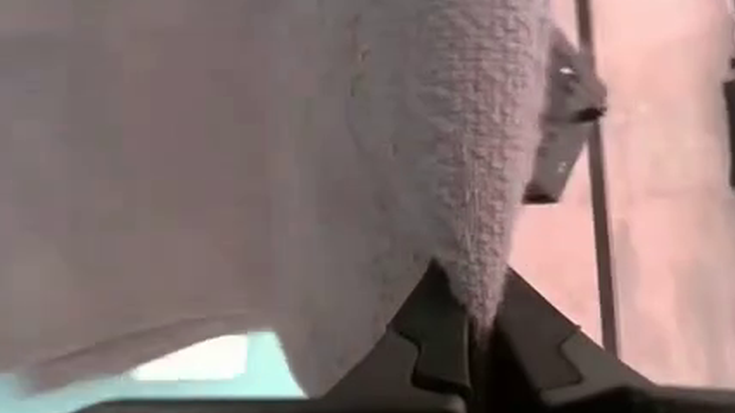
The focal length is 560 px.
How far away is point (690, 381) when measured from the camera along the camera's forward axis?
1998 millimetres

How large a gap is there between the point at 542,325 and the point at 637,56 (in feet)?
7.086

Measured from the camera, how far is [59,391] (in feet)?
0.961

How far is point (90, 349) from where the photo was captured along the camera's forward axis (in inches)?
11.85

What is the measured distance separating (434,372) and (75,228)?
284 millimetres

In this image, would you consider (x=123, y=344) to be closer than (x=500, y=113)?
No

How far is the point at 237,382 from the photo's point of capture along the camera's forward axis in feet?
1.096

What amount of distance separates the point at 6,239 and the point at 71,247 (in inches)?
1.12

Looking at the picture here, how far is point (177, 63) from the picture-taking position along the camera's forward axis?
0.321 meters

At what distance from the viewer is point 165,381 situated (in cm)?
31.6

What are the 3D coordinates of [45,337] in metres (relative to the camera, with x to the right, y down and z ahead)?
(-0.160, 0.065, 0.291)

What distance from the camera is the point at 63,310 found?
29.6 cm

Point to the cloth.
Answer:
(365, 101)

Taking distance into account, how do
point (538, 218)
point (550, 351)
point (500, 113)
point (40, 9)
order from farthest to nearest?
point (538, 218) > point (40, 9) > point (500, 113) > point (550, 351)

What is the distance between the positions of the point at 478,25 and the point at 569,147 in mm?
842

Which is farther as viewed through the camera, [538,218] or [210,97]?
[538,218]

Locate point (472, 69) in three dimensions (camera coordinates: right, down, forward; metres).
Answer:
(0.021, -0.027, 0.108)

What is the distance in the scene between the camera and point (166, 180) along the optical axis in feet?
1.050
